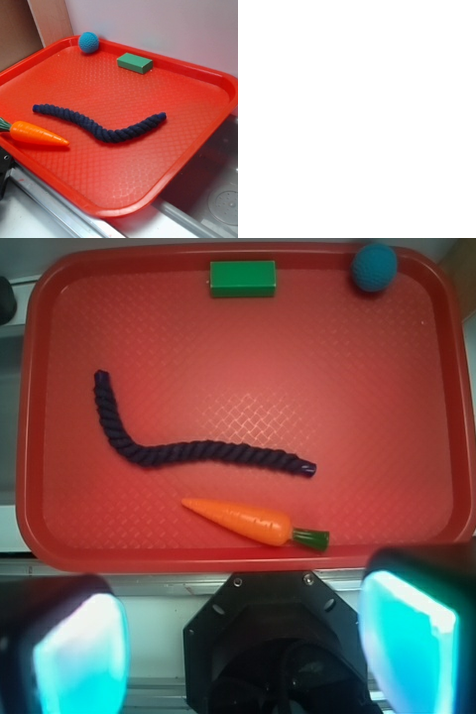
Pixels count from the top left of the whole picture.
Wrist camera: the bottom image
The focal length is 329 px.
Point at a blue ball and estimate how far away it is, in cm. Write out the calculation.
Location: (374, 265)
Opposite edges: (351, 267), (397, 267)
Size in the image = 397 − 351 = 46 px
Actual size ≈ 4.2 cm
Depth = focal length × actual size / size in the image = 329 × 4.2 / 46 = 30.0 cm
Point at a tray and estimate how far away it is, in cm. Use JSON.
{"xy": [242, 547], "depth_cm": 28.5}
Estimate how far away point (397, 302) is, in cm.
31.3
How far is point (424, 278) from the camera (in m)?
0.310
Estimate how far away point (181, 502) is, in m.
0.287
